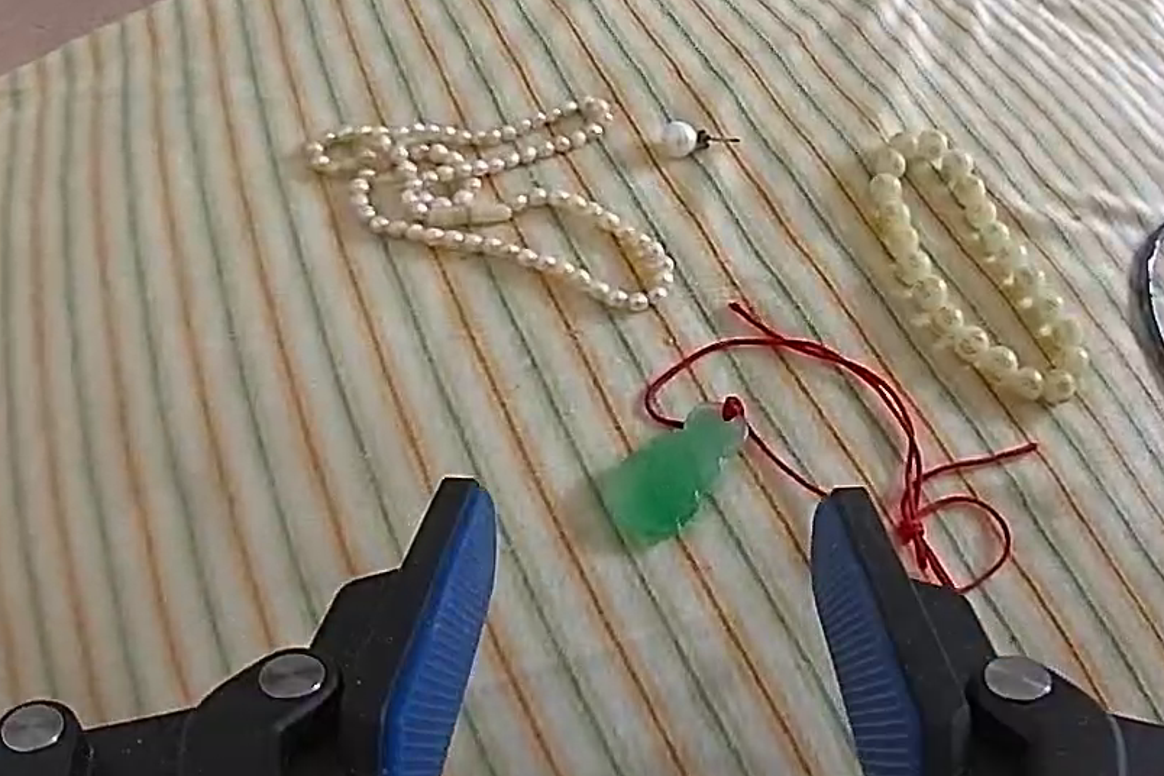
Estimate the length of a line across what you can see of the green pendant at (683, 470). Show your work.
Physical span ≈ 3.2 cm
Opposite edges: (612, 524), (746, 425)
Span in pixels = sqrt((746 - 612)^2 + (524 - 425)^2) = 167 px
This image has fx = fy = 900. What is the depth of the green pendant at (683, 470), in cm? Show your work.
Distance = focal length * physical span / span in pixels = 900 * 3.2 / 167 = 17.2 cm
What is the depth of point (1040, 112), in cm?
23.5
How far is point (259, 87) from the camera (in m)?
0.219
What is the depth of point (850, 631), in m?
0.093
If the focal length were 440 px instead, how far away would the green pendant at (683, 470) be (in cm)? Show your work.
Distance = focal length * physical span / span in pixels = 440 * 3.2 / 167 = 8.4 cm
